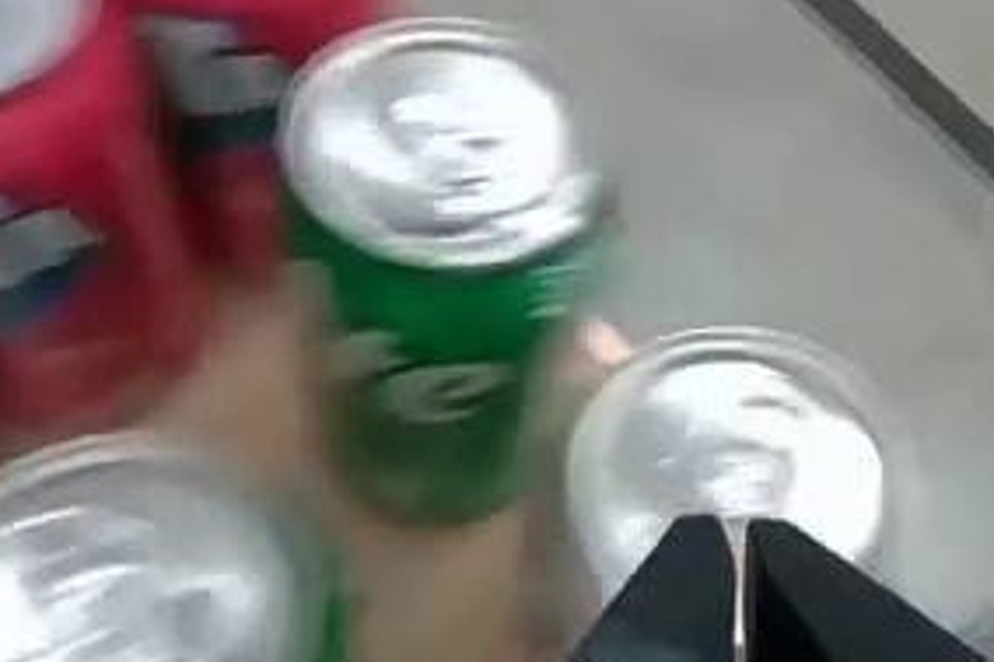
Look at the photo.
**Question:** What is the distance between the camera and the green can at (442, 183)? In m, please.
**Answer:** 0.193

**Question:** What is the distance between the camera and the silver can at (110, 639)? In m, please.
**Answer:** 0.154

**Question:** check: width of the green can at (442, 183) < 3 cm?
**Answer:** No.

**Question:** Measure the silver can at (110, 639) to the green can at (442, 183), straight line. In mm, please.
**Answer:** 88

